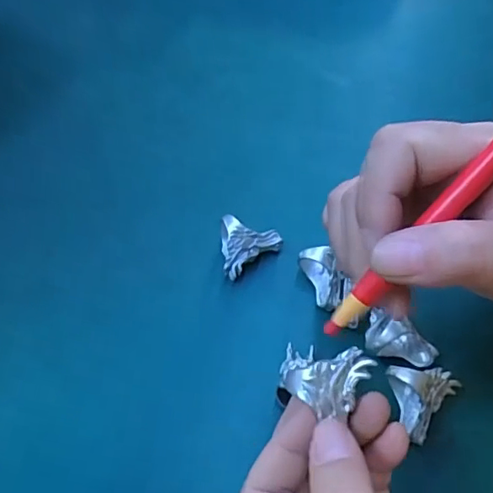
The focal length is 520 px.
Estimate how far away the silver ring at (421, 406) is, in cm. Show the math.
Edge pixels: (421, 370), (421, 445)
Physical span ≈ 3.8 cm
Span in pixels = 445 − 370 = 75 px
Depth = focal length × physical span ÷ span in pixels = 520 × 3.8 ÷ 75 = 26.3 cm
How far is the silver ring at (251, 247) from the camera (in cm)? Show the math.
Edge pixels: (231, 214), (231, 281)
Physical span ≈ 4.0 cm
Span in pixels = 281 − 214 = 67 px
Depth = focal length × physical span ÷ span in pixels = 520 × 4.0 ÷ 67 = 31.0 cm
